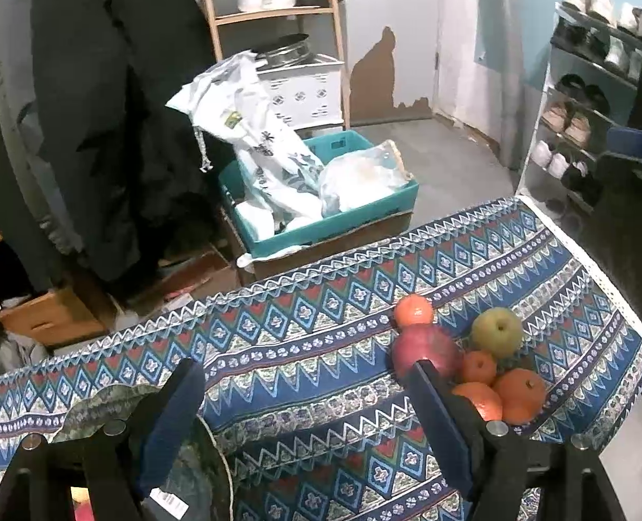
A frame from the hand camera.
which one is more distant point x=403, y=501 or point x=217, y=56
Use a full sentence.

Of point x=403, y=501 and point x=217, y=56, the one farther from the camera is point x=217, y=56.

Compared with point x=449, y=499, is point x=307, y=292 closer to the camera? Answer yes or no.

no

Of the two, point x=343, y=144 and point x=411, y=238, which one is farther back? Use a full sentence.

Between point x=343, y=144 and point x=411, y=238, the object deeper in the scene is point x=343, y=144.

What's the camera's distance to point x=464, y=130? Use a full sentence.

Point x=464, y=130 appears at a camera distance of 163 cm.

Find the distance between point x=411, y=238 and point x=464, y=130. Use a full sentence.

Measured point to point, point x=411, y=238 and point x=464, y=130 are 156 cm apart.

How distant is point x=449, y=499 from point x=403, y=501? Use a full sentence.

Point x=403, y=501 and point x=449, y=499 sit about 5 cm from each other.

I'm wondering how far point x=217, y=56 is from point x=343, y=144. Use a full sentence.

A string stretched from point x=343, y=144 to point x=217, y=56 would measure 37 cm.

